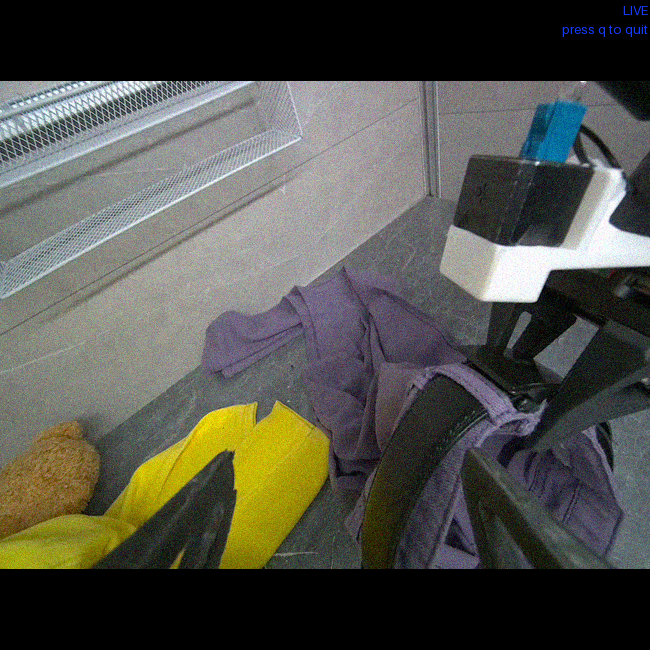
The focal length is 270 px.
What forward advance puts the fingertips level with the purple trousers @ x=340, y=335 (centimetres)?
38.9 cm
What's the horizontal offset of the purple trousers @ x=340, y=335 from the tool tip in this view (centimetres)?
left: 1.9 cm
